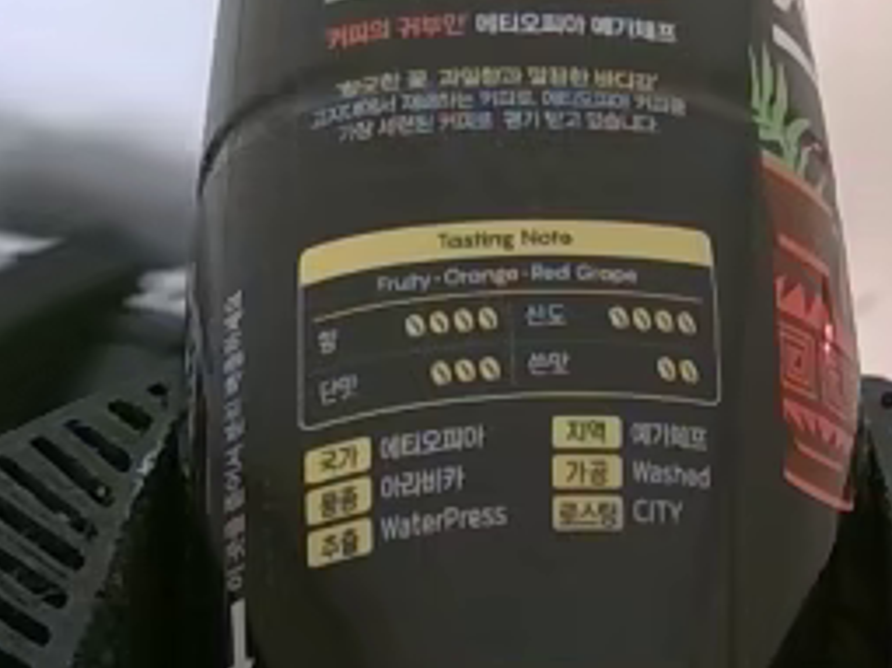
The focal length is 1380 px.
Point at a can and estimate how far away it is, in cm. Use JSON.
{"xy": [529, 351], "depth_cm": 9.8}
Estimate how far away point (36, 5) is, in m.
0.881
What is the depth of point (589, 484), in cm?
9.5
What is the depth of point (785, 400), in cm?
10.3
